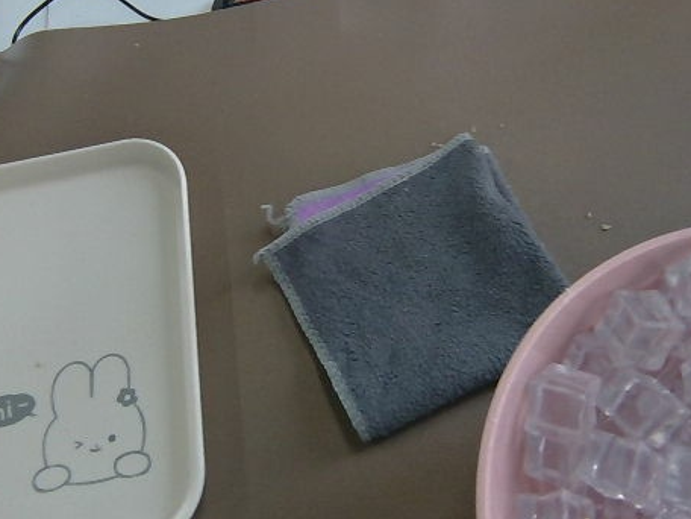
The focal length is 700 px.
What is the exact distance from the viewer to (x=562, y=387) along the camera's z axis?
27.3cm

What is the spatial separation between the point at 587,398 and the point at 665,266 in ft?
0.193

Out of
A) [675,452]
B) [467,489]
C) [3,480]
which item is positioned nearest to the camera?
[675,452]

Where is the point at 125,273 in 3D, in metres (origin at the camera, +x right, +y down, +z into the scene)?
(-0.121, 0.008, 0.380)

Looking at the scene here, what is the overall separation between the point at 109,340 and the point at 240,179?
113 mm

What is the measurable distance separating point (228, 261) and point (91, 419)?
0.348 ft

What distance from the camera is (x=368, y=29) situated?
0.426 metres

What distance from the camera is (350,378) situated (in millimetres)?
333

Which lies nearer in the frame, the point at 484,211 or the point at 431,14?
the point at 484,211

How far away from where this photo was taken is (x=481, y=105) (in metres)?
0.398

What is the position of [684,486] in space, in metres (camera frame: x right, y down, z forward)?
(0.130, 0.087, 0.275)

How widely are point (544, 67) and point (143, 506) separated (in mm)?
317

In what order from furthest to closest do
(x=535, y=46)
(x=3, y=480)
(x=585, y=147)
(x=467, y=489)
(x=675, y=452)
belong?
(x=535, y=46)
(x=585, y=147)
(x=3, y=480)
(x=467, y=489)
(x=675, y=452)

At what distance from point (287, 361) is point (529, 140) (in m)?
0.178

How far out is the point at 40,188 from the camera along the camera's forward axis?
0.406 metres

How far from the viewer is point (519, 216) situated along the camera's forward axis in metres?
0.357

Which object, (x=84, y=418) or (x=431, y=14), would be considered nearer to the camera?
(x=84, y=418)

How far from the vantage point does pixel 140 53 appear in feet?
1.435

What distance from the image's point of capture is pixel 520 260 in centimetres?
34.4

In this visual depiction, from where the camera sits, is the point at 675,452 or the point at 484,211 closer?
the point at 675,452

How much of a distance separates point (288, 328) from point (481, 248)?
10.5 cm

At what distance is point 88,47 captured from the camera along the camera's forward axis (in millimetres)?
441

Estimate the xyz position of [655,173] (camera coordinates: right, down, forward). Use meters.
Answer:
(0.161, -0.045, 0.371)
